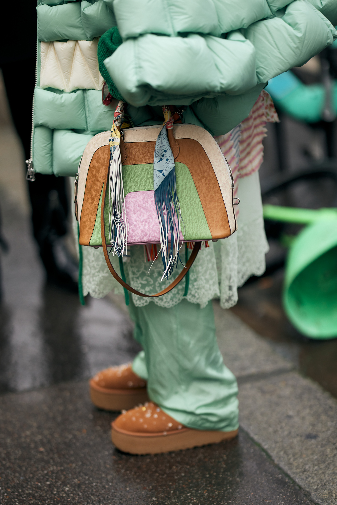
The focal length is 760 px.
(1) Give your best guess for how wide the white fringe tassel near (116, 207) is. Tell me briefly.
Solution: Something like 0.03 m.
(2) What distance separates the colorblock handbag from the camera? Answer in a sentence.
Solution: It's roughly 1.45 m from the lens.
(3) 0.2 m of clearance, enough for the colorblock handbag? (yes/no)
Solution: No.
(4) Which item takes up more length in the real world, the blue fringe tassel near (168, 216) or the tan platform slipper near (158, 431)? Tell me briefly.
Solution: Going with the tan platform slipper.
